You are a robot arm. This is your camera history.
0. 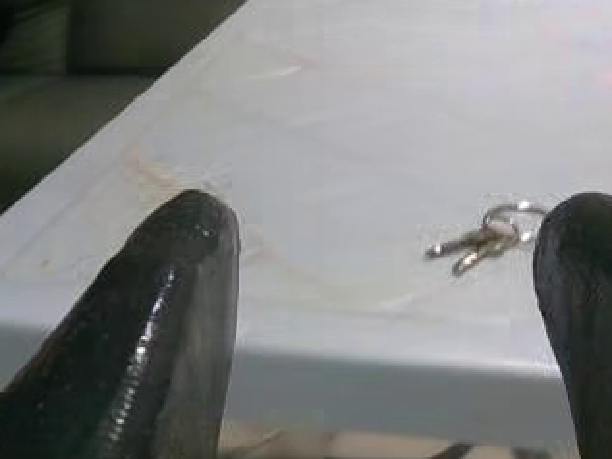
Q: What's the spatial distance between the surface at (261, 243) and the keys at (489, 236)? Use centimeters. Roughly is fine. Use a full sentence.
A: Measured point to point, the surface at (261, 243) and the keys at (489, 236) are 11cm apart.
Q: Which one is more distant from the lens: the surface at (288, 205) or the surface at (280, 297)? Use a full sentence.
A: Ranking the surface at (288, 205) and the surface at (280, 297) by depth, the farther comes out as the surface at (288, 205).
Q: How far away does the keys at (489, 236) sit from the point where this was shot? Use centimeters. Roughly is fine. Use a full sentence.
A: The estimated depth of the keys at (489, 236) from the camera is 38cm.
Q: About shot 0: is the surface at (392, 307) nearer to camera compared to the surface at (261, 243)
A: Yes
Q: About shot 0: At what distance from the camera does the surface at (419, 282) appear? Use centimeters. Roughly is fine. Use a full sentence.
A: Along the camera's viewing axis, the surface at (419, 282) is 35cm out.
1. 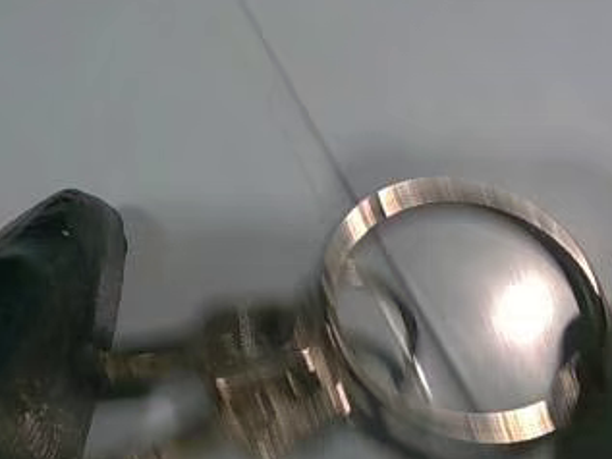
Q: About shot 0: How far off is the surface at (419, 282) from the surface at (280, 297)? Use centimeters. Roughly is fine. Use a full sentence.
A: Between the surface at (280, 297) and the surface at (419, 282), the distance is 6cm.
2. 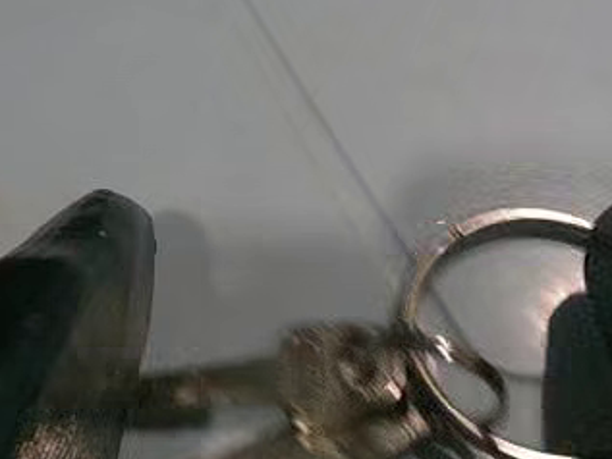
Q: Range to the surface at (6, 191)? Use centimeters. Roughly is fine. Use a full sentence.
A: The camera's distance to the surface at (6, 191) comes out to 12cm.
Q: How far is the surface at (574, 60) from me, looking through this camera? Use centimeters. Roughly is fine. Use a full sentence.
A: From the viewpoint of this photo, the surface at (574, 60) is 13cm away.
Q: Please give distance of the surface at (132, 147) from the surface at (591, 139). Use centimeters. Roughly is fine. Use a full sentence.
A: Between the surface at (132, 147) and the surface at (591, 139), the distance is 7cm.
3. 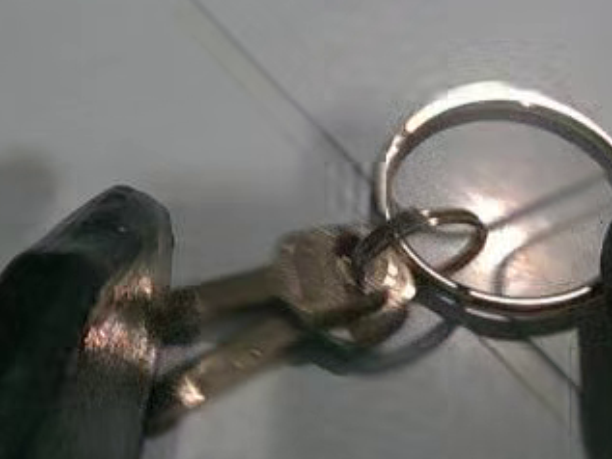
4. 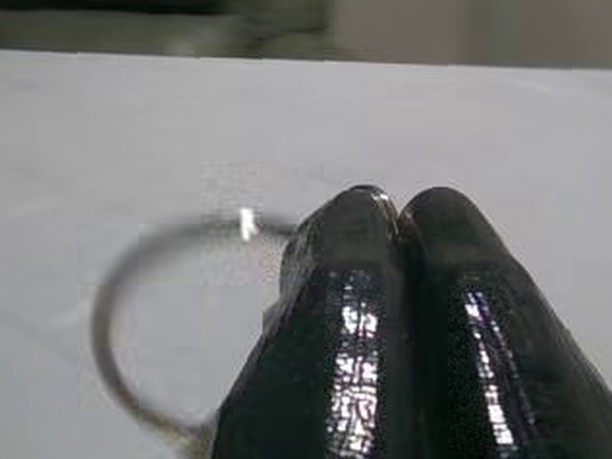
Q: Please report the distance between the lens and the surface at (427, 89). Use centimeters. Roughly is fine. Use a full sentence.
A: In camera coordinates, the surface at (427, 89) has a depth of 83cm.
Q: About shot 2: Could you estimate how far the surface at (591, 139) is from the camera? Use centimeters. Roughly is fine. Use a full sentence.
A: The surface at (591, 139) lies at roughly 12cm from the camera.
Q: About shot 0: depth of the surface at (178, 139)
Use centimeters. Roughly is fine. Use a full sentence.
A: The surface at (178, 139) has a depth from the camera of 51cm.
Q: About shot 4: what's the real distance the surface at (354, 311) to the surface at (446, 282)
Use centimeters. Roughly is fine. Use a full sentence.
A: The Euclidean distance from the surface at (354, 311) to the surface at (446, 282) measures 1cm.
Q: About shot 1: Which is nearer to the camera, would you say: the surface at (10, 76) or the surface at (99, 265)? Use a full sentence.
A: Between the surface at (10, 76) and the surface at (99, 265), the one more in the foreground is the surface at (99, 265).
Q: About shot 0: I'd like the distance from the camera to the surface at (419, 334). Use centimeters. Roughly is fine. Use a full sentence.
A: In camera coordinates, the surface at (419, 334) has a depth of 31cm.
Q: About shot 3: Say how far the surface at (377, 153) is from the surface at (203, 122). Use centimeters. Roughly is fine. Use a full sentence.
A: The surface at (377, 153) and the surface at (203, 122) are 3cm apart.
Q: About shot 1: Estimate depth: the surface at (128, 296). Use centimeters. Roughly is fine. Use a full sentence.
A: The camera's distance to the surface at (128, 296) comes out to 10cm.
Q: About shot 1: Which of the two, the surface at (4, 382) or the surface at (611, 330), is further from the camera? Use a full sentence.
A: In terms of distance to the camera, between the surface at (4, 382) and the surface at (611, 330) the larger belongs to the surface at (611, 330).
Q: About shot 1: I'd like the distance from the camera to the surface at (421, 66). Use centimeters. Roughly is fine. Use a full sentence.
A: The estimated depth of the surface at (421, 66) from the camera is 13cm.
